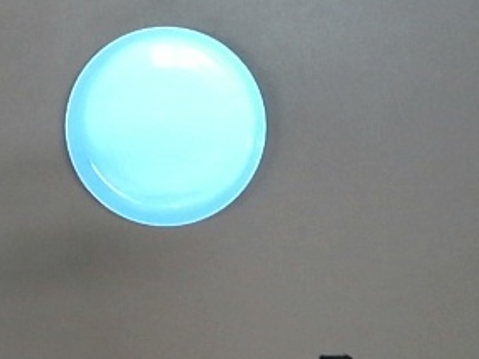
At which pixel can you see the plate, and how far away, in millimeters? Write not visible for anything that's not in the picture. (166, 123), 616 millimetres
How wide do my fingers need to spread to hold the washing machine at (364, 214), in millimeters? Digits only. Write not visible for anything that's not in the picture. not visible
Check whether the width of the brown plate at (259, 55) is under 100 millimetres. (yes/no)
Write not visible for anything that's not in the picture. not visible
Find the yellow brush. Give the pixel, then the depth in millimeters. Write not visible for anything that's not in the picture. not visible
